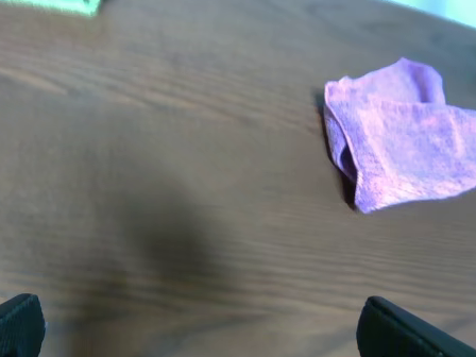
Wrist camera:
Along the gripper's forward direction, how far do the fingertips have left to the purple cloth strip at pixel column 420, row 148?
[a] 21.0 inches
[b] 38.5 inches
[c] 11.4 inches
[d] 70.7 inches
[c] 11.4 inches
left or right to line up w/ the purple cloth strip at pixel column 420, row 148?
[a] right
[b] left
[a] right
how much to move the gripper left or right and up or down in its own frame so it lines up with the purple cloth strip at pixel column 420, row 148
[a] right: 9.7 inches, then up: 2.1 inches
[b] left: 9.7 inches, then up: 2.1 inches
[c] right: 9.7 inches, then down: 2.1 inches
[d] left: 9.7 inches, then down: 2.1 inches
[c] right: 9.7 inches, then down: 2.1 inches
